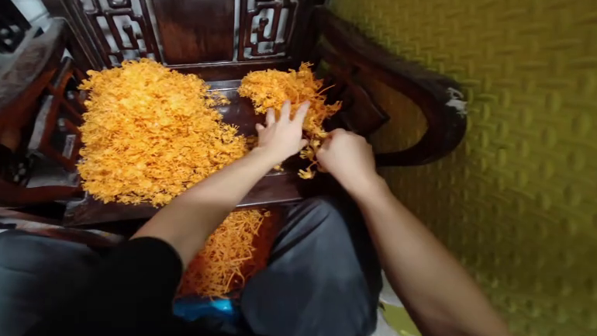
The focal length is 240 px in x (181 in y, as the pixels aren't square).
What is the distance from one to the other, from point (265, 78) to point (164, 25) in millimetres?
277

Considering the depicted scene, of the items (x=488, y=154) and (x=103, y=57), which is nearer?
(x=488, y=154)

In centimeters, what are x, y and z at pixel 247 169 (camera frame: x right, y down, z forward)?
(-7.2, 0.4, 34.8)

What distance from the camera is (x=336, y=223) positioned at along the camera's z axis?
0.423 m

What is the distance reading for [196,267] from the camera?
49.4 cm

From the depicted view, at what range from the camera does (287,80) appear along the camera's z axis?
0.563 meters

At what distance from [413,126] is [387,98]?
8.9 centimetres

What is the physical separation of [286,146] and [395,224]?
0.200 metres

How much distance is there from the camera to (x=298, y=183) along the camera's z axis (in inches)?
21.22

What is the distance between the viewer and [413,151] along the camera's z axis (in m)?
0.429

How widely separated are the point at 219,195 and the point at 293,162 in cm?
27.4

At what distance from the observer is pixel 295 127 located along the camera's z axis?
0.449m

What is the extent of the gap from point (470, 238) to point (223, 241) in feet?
1.415

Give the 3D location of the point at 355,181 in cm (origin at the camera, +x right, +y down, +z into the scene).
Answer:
(7.4, 2.4, 38.9)

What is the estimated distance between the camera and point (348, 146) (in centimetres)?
40.8

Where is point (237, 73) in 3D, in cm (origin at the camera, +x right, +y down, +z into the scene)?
(-16.0, -34.4, 63.0)

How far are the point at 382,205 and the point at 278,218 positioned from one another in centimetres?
27.8

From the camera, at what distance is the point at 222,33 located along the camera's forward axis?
0.523 m

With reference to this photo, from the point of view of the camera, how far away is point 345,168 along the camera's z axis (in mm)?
395
